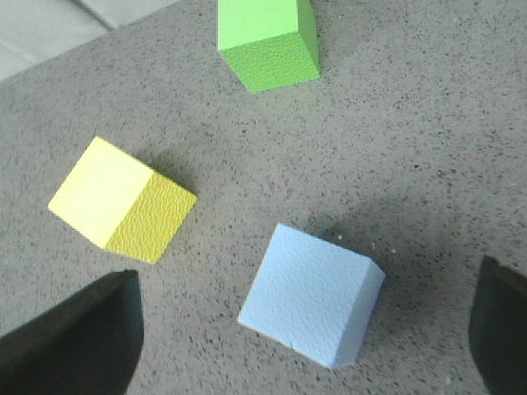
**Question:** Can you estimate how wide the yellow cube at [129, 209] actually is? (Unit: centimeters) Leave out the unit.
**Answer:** 6.0

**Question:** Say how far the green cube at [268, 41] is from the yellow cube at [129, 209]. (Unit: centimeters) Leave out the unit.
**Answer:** 14.8

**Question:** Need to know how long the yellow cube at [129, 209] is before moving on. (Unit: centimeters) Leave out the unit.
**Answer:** 8.5

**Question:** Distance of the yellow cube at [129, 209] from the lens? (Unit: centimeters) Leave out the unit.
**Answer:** 30.8

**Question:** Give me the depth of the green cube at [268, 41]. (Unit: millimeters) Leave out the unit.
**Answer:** 322

